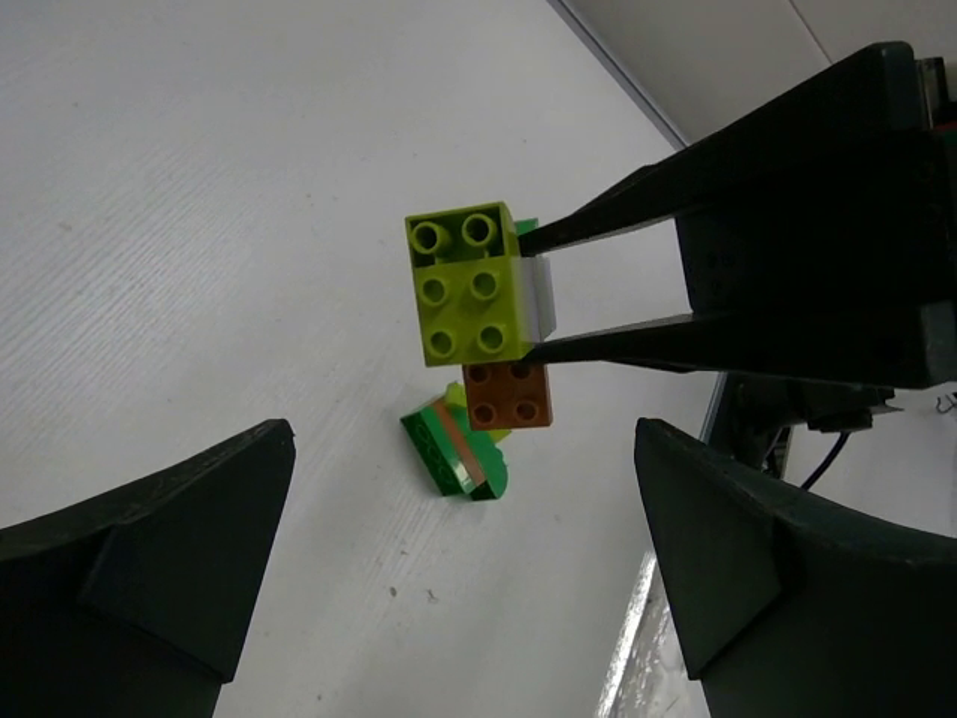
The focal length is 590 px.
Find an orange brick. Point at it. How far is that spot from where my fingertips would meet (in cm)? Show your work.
Where the fingertips would meet: at (459, 431), depth ≈ 14.9 cm
Orange brick: at (506, 397), depth ≈ 21.9 cm
Forward = object depth - fingertip depth = 21.9 - 14.9 = 7.0 cm
Right of the fingertips ≈ 1.5 cm
Down from the fingertips ≈ -0.5 cm
Straight-line distance = √(forward² + right² + down²) = √(7.0² + 1.5² + (-0.5)²) = 7.2 cm
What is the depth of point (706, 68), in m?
0.669
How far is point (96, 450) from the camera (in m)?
0.304
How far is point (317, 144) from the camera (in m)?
0.419
